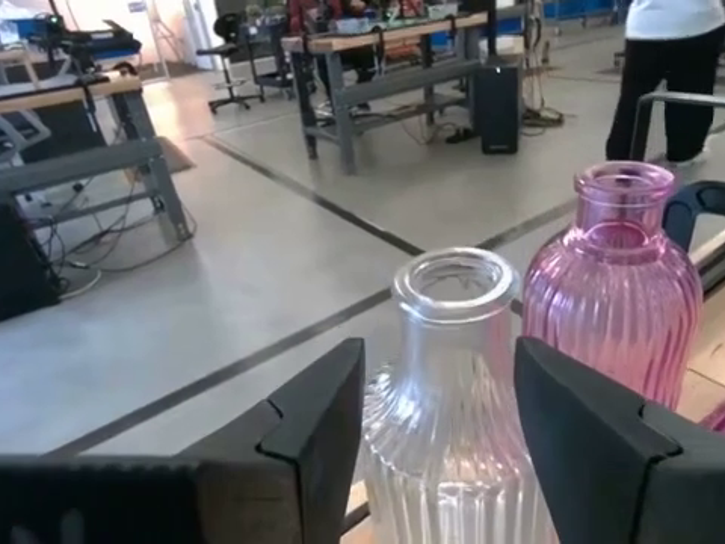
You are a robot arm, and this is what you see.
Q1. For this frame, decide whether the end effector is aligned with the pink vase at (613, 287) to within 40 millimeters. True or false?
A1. false

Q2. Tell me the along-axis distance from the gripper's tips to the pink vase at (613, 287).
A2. 54 millimeters

